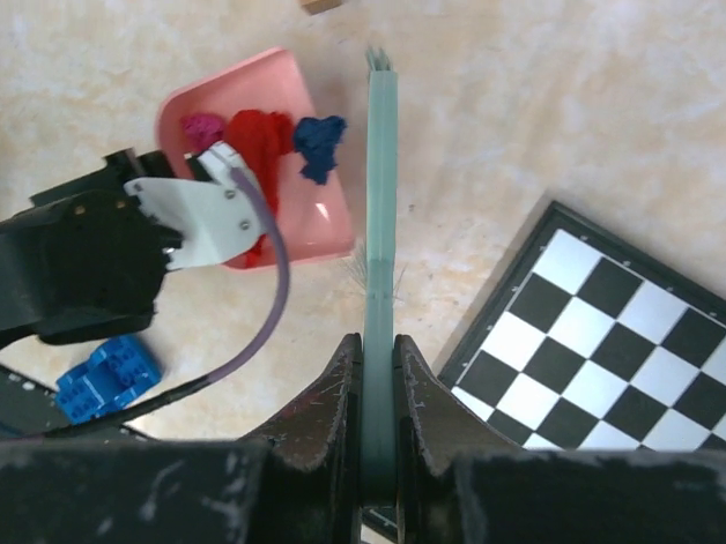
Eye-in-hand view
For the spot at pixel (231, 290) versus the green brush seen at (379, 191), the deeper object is the spot at pixel (231, 290).
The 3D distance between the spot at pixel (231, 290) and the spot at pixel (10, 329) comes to 224 mm.
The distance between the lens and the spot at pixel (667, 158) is 341 mm.
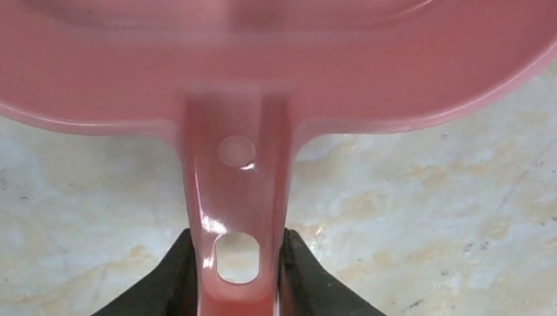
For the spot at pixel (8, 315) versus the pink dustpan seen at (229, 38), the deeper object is the spot at pixel (8, 315).
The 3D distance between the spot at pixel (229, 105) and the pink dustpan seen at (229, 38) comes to 24 mm.
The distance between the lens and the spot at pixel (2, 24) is 103 mm.
